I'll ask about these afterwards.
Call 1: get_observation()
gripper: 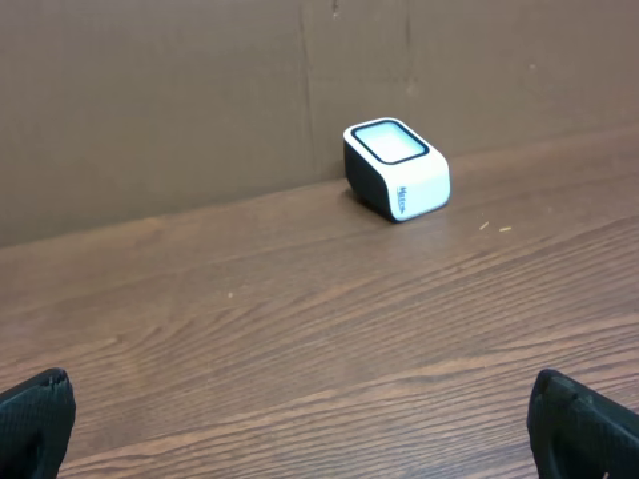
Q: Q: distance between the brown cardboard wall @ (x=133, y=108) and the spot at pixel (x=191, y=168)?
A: 4.1 inches
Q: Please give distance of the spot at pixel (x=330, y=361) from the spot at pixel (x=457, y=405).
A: 3.7 inches
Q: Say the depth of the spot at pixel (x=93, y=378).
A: 13.2 inches
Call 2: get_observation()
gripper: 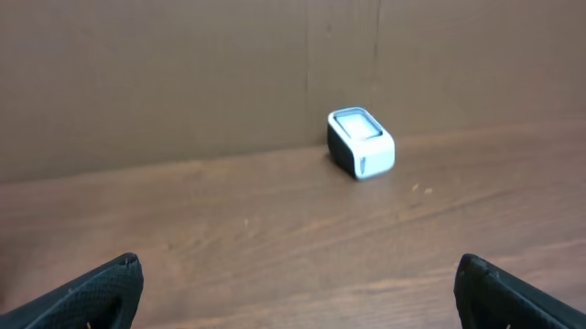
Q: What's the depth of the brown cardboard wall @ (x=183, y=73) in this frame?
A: 21.5 inches
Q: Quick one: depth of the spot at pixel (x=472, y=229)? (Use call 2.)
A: 16.0 inches
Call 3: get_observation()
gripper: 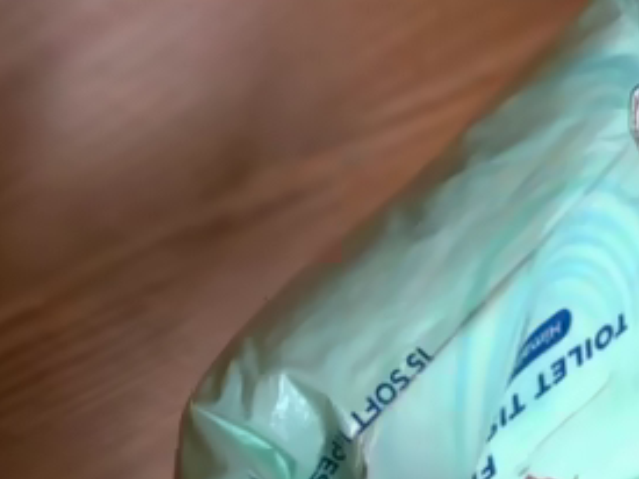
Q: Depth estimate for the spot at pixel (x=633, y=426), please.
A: 4.3 inches
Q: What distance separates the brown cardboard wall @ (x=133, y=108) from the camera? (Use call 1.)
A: 21.0 inches
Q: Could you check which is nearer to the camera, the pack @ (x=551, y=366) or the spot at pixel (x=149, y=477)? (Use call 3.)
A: The pack @ (x=551, y=366)
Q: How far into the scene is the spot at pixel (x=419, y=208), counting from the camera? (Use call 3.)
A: 3.8 inches
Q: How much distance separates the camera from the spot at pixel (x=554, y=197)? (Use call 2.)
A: 18.2 inches
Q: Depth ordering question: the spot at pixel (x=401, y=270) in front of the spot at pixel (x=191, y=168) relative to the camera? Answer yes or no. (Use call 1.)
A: Yes
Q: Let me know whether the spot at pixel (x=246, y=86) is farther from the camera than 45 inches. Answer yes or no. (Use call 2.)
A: No
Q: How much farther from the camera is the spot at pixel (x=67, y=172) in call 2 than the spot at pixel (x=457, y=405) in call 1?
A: 12.1 inches
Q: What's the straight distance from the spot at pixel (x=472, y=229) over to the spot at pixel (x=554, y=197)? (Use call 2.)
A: 7.0 inches
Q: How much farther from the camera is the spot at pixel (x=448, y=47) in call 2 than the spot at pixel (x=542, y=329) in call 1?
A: 10.7 inches
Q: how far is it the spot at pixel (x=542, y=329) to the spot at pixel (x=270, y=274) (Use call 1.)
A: 9.7 inches
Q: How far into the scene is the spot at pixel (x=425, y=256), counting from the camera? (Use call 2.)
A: 14.5 inches
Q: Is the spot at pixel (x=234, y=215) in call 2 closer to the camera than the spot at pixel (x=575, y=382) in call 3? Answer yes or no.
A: No
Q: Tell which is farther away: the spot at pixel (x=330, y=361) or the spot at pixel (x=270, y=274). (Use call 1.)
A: The spot at pixel (x=270, y=274)
